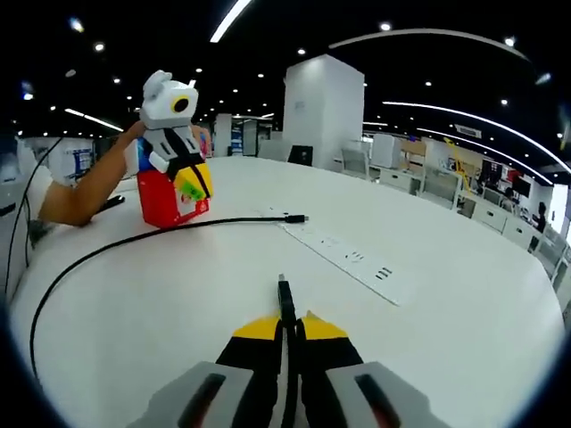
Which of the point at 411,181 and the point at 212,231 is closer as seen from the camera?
the point at 212,231

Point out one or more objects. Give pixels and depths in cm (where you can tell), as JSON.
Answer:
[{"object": "power strip", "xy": [352, 261], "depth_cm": 21.1}, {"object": "black cable", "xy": [292, 358]}, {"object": "red box", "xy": [163, 200], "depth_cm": 24.2}]

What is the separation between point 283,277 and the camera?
0.177 m

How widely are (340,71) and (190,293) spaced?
3391 mm

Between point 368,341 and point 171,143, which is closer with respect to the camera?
point 368,341

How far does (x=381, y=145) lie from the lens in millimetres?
1869

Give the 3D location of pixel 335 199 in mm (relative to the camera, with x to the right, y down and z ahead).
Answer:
(123, -68, 467)

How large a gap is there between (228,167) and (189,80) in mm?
4207

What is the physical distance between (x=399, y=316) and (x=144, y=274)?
25.8 centimetres

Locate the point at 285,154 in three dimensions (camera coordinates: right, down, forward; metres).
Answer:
(-0.014, -0.611, 1.537)

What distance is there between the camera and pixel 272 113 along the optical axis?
4972 mm

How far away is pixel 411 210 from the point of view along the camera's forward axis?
1.448 ft

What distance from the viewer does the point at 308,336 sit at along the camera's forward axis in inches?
3.20

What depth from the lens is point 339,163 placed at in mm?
2808

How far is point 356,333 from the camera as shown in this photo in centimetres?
12.2

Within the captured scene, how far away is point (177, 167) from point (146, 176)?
0.087m

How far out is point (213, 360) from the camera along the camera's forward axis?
93 mm

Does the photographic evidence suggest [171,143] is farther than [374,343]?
Yes
